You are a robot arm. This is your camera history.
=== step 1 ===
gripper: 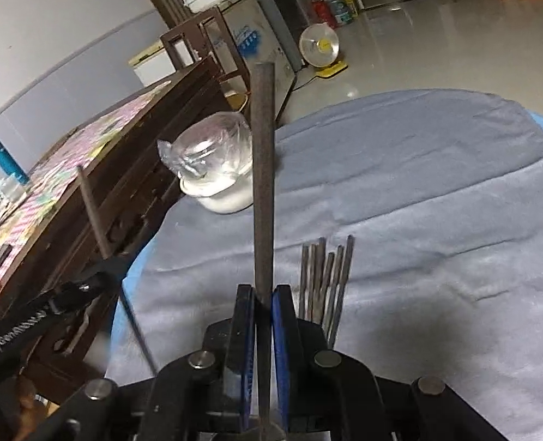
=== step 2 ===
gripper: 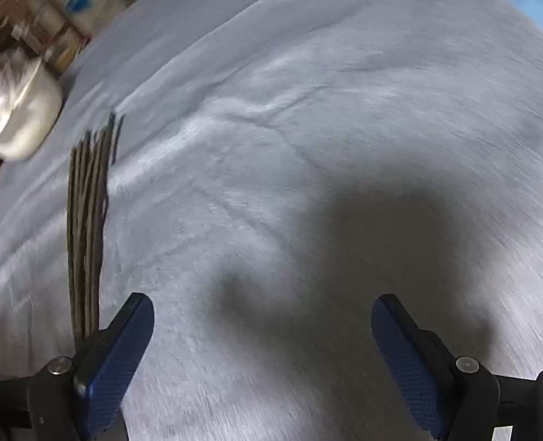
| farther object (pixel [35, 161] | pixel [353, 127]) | pixel [35, 161] |
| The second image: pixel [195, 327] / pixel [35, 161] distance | 44 cm |
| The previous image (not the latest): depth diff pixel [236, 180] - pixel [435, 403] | 51 cm |
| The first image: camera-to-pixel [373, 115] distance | 67 cm |
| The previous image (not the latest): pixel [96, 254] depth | 63 cm |
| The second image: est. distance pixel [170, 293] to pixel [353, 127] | 16 cm |
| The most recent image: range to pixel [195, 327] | 19 cm |
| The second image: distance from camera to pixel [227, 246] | 20 cm |
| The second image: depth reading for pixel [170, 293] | 21 cm |
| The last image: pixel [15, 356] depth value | 27 cm |
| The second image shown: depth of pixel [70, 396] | 6 cm |
